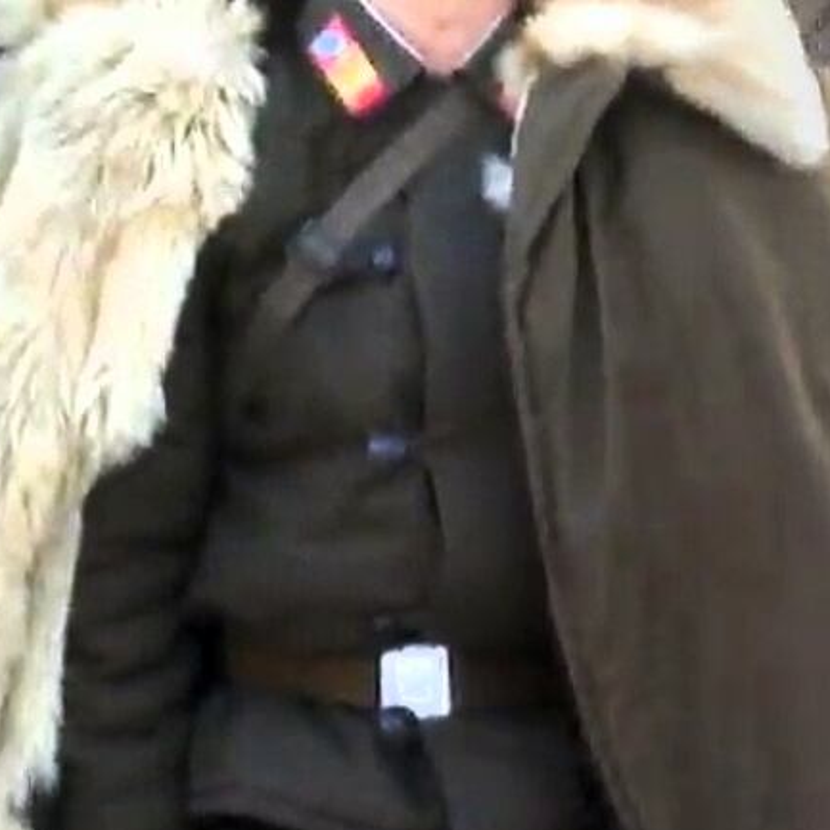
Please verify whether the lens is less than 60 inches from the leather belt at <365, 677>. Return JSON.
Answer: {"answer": false}
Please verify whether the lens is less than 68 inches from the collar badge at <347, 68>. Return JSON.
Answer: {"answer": false}
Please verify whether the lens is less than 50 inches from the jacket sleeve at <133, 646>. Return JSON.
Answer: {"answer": false}
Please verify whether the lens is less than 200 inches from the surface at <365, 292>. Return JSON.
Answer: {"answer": true}
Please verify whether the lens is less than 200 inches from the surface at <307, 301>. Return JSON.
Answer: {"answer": true}
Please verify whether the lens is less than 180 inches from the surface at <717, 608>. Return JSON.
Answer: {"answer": true}
